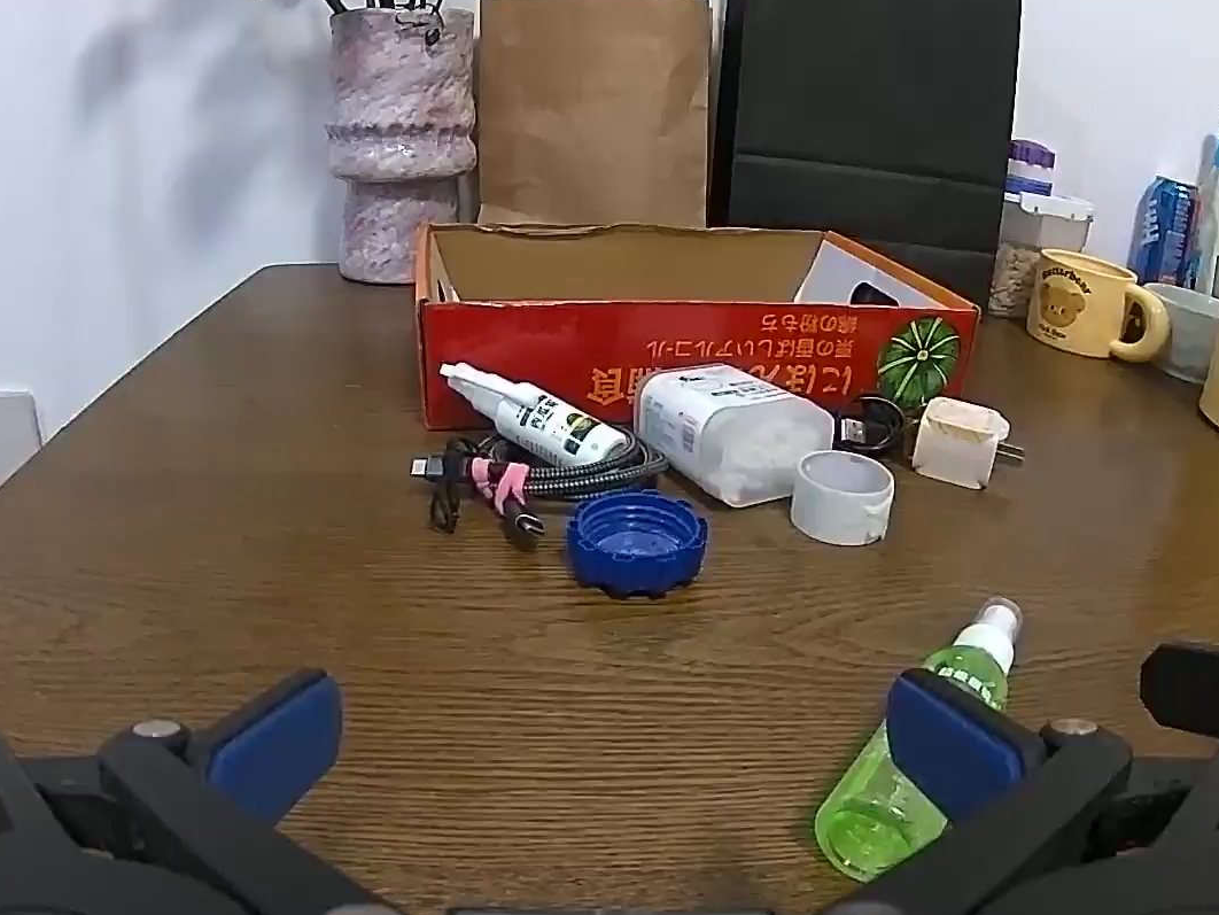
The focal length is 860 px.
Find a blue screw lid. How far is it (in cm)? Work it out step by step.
Pixel: (630, 541)
Opposite edges: (566, 543), (706, 543)
Span in the image = 706 − 566 = 140 px
Actual span ≈ 5.3 cm
Depth = focal length × actual span / span in the image = 860 × 5.3 / 140 = 32.6 cm
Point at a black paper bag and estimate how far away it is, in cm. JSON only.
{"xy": [866, 69], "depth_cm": 64.8}
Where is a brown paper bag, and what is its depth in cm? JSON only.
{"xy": [592, 95], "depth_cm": 69.6}
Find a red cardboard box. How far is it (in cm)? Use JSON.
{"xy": [579, 312], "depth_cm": 43.2}
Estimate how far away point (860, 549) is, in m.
0.36
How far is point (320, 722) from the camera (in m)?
0.12
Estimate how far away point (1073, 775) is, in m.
0.08
